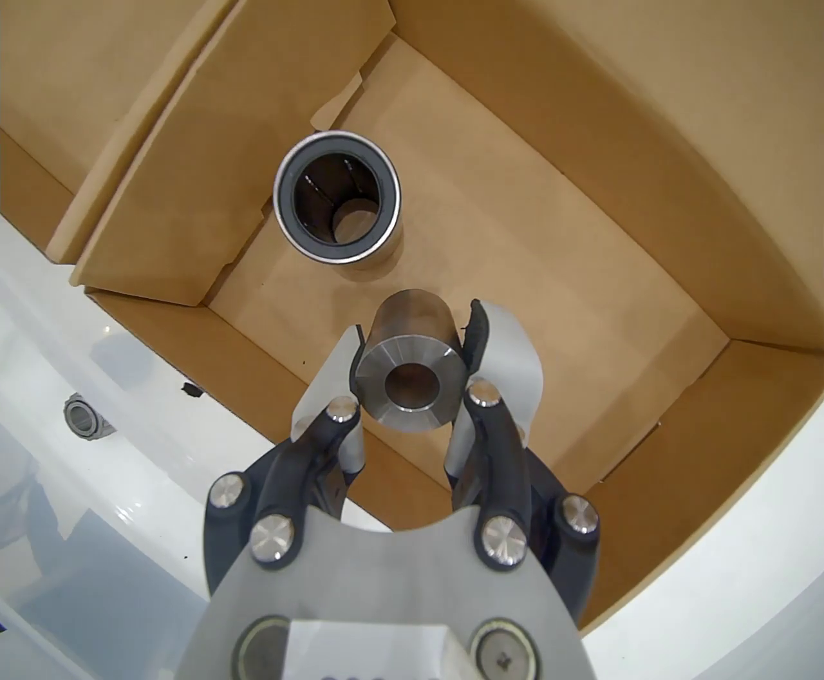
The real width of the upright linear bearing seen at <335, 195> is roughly 5 cm.
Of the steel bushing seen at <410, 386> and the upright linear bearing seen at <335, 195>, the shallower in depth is the steel bushing.
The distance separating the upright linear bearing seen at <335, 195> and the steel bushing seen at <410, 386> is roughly 11 cm.
